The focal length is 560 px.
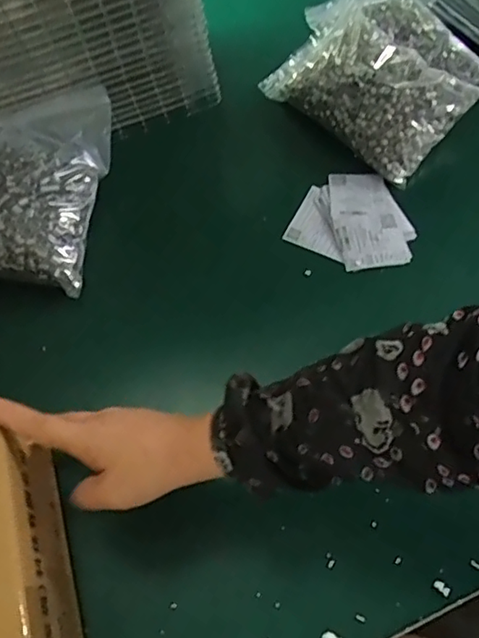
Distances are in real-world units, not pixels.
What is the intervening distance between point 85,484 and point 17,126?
1.273ft

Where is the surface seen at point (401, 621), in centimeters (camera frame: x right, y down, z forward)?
(11.7, 21.5, 41.5)

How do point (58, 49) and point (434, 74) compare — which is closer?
point (58, 49)

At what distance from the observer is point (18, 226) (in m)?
0.52

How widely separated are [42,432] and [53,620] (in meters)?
0.11

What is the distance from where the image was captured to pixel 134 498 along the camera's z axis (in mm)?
370

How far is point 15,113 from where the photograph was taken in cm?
57.9

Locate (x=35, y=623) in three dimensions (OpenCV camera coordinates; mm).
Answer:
(-117, 174, 349)

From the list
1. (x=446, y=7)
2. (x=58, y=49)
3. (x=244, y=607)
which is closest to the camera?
(x=244, y=607)

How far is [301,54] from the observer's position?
0.66 metres

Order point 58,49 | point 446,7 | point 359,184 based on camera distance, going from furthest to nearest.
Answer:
point 446,7 > point 359,184 > point 58,49

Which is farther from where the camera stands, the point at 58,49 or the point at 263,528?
the point at 58,49

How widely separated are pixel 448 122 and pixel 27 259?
45.8 cm

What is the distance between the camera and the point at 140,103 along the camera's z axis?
2.035 feet

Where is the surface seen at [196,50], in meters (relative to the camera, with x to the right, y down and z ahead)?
(-0.048, -0.300, 0.600)

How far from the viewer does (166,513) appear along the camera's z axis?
0.45 m

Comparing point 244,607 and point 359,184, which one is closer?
point 244,607

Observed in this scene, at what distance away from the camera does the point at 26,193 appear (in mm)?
528

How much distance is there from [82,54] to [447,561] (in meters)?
0.55

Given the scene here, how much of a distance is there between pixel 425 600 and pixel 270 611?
4.42 inches

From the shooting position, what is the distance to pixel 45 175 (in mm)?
545

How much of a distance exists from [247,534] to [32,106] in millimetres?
465

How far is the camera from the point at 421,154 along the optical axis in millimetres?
581
